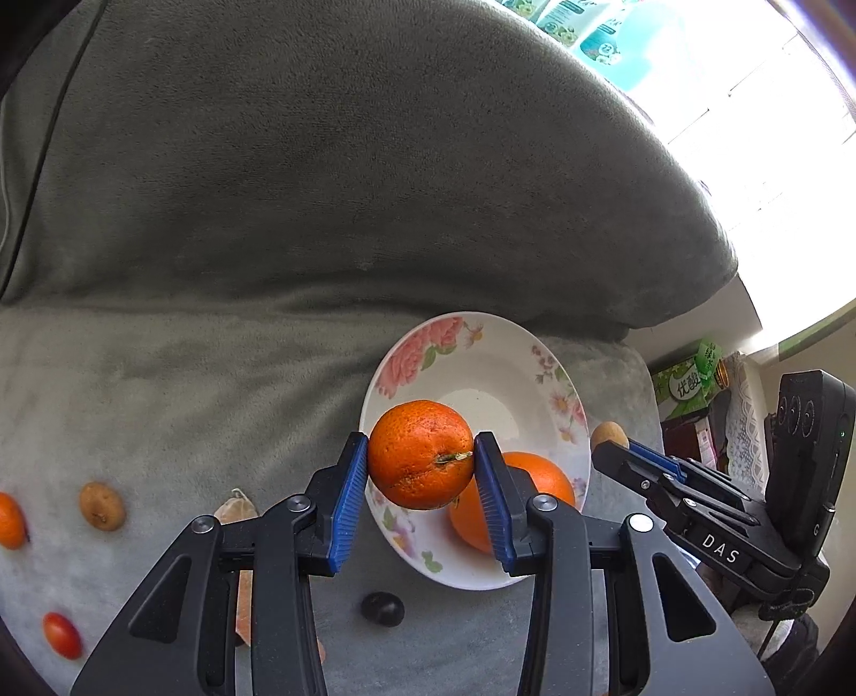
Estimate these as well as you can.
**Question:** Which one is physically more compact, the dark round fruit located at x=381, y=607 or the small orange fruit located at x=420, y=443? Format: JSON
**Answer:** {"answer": "dark round fruit"}

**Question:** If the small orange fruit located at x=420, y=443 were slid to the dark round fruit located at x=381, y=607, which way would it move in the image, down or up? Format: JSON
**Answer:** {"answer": "down"}

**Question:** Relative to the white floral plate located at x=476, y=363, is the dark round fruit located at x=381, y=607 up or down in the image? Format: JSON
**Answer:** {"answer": "down"}

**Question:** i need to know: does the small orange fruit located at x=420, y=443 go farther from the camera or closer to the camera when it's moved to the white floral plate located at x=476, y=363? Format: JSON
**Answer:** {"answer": "farther"}

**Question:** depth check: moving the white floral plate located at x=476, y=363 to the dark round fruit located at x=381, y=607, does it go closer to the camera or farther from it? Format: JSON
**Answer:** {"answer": "closer"}

